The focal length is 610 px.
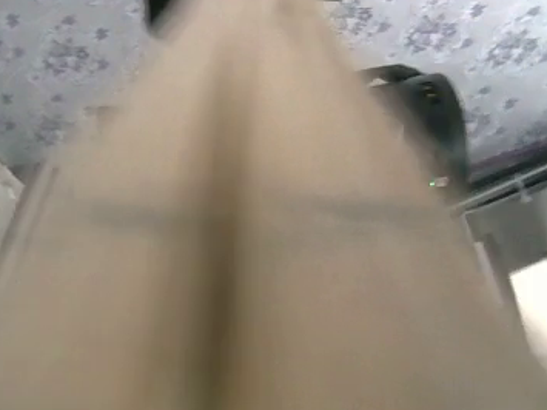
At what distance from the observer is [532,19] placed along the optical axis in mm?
635

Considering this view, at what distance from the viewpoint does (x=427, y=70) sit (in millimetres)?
657

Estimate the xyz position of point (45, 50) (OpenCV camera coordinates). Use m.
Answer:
(-0.230, -0.156, 0.602)

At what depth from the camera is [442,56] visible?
64.9 cm

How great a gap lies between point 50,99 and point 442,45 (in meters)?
0.41

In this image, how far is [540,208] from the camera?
71.9 cm

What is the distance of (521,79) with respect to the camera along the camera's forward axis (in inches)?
26.52

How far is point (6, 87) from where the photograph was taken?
2.037ft

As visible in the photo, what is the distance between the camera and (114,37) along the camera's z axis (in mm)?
602

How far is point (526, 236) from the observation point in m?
0.73

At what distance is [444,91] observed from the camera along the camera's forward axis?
27.1 cm

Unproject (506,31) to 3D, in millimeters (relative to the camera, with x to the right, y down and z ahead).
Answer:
(232, -173, 640)

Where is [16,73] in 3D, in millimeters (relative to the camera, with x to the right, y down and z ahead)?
(-266, -136, 613)
